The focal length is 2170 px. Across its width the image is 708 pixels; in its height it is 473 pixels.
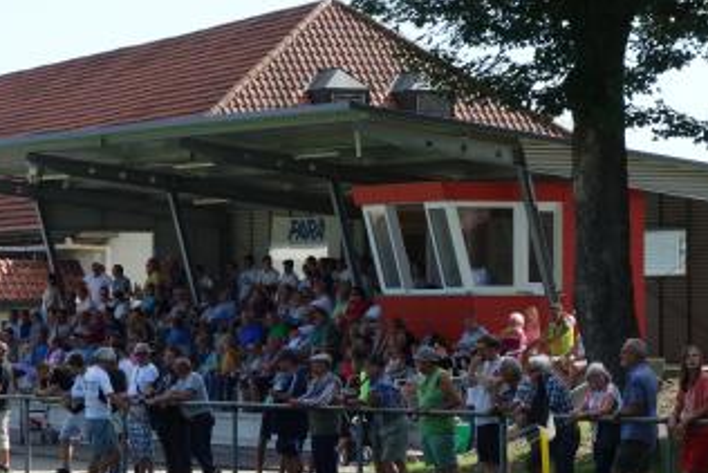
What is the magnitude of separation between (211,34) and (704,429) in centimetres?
3312

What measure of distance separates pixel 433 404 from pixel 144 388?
5136 mm

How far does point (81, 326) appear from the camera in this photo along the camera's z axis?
119 feet

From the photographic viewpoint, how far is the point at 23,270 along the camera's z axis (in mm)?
49445

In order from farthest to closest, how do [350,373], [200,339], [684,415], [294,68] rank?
[294,68] > [200,339] > [350,373] > [684,415]

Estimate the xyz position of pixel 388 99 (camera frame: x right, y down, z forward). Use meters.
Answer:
(0.73, -2.90, 46.06)

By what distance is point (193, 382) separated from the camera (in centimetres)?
2612

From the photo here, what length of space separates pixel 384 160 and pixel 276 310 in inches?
128

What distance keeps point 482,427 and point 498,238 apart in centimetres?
1167

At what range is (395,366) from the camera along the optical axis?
28114 mm

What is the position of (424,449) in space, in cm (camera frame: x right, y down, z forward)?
(75, 226, 2308)

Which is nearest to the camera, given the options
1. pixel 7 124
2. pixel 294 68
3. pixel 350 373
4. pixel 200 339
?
pixel 350 373

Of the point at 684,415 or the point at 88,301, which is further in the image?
the point at 88,301

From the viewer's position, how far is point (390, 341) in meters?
29.0

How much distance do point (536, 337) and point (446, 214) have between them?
4497 mm

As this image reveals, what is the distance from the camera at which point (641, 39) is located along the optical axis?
27797mm

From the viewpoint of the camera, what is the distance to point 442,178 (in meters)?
35.4

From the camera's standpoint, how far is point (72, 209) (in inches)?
1627

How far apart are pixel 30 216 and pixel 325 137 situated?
826 inches

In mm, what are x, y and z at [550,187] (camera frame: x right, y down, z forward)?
(3083, -775, 34318)

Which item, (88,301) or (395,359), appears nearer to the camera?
(395,359)

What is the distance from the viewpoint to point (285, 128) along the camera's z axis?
3140 cm

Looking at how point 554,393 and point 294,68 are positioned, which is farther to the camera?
point 294,68
